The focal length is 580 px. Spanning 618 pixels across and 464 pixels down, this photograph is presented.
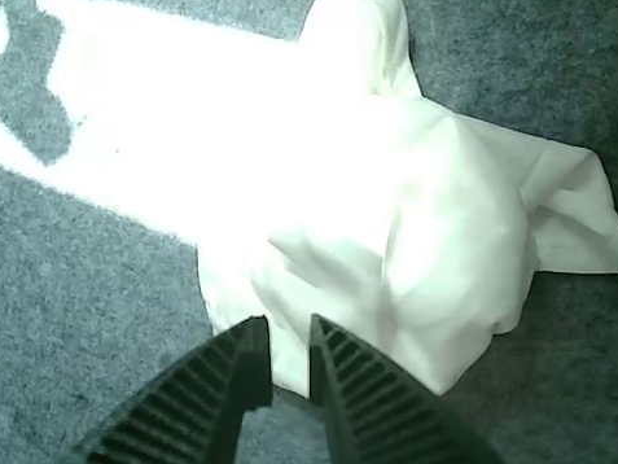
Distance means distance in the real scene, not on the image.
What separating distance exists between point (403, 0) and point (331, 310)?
168 millimetres

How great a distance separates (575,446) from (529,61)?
18.1 centimetres

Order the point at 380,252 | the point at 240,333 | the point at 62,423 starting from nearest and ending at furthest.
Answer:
the point at 240,333, the point at 380,252, the point at 62,423

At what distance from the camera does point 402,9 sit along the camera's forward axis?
28.8cm

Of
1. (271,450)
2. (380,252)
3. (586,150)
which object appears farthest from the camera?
(271,450)

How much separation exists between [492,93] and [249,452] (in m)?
0.222

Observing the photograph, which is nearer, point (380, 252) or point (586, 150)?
point (380, 252)

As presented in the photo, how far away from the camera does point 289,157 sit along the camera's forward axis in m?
0.277

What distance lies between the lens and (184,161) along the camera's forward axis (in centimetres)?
33.1

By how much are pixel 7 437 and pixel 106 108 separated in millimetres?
207

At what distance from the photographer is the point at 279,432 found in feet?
1.006

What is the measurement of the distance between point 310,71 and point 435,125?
0.079 metres

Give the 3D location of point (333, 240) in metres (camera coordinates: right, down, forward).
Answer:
(0.010, 0.003, 0.235)

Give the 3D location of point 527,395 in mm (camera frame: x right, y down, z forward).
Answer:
(103, 77, 276)

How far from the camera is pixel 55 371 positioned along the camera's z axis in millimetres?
345

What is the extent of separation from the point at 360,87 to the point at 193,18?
0.381 feet

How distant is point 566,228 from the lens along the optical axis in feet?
0.883

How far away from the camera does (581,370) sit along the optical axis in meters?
0.271

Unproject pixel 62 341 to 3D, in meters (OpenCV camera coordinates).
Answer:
(-0.146, 0.065, 0.345)

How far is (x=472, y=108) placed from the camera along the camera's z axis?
0.290 meters

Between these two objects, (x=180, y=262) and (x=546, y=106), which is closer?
(x=546, y=106)

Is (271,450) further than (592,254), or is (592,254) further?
(271,450)

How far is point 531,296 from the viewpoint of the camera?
0.279 metres
